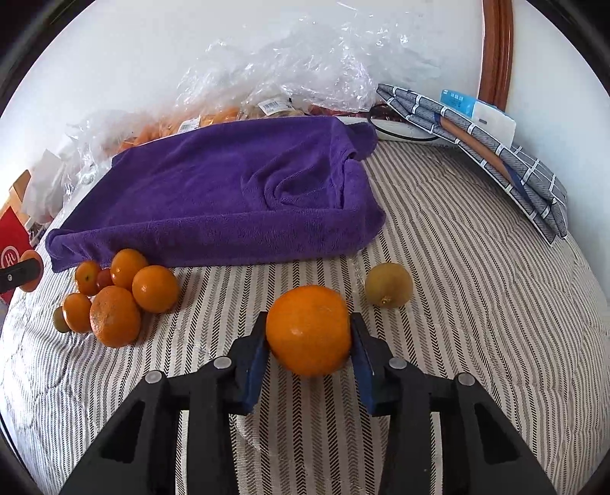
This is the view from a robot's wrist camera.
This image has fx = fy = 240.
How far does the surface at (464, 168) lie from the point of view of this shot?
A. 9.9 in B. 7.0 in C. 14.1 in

A. 9.9 in

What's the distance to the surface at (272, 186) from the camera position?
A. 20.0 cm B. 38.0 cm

A. 20.0 cm

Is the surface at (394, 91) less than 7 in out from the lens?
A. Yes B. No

B. No

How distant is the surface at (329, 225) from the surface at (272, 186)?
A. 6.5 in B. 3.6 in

B. 3.6 in

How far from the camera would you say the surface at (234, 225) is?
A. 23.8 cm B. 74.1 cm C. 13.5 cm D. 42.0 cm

C. 13.5 cm

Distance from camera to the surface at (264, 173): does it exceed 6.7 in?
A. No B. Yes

B. Yes

